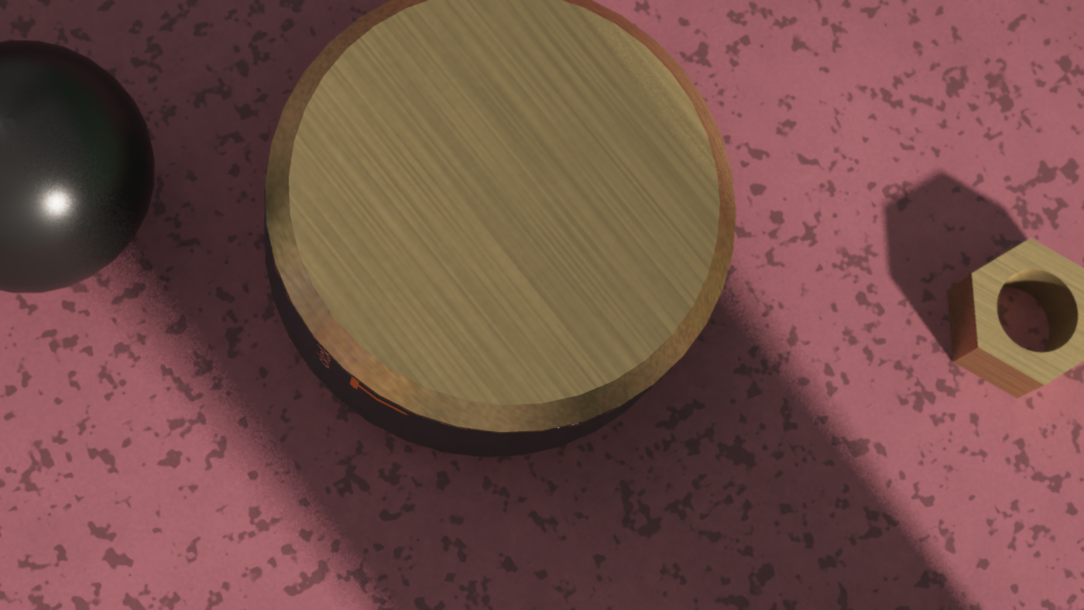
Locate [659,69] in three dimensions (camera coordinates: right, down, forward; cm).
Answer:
(2.1, -4.3, 33.3)

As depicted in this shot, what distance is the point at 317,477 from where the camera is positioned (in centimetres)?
34.0

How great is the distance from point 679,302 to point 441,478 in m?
0.06

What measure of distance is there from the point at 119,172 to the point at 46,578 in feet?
0.25

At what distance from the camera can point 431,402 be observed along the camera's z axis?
31.3 centimetres

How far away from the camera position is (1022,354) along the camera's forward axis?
1.158 feet

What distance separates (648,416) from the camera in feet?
1.16

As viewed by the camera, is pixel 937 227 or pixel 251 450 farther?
pixel 937 227

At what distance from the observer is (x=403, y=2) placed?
0.33 meters

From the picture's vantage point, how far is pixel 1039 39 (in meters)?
0.39

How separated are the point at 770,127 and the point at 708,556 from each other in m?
0.09

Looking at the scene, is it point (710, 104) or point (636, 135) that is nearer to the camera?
point (636, 135)

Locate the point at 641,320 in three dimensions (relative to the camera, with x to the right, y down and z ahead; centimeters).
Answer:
(1.7, 0.3, 32.1)

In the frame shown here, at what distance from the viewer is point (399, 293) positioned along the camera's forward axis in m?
0.32

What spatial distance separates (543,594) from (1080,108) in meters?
0.15

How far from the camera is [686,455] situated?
1.155ft
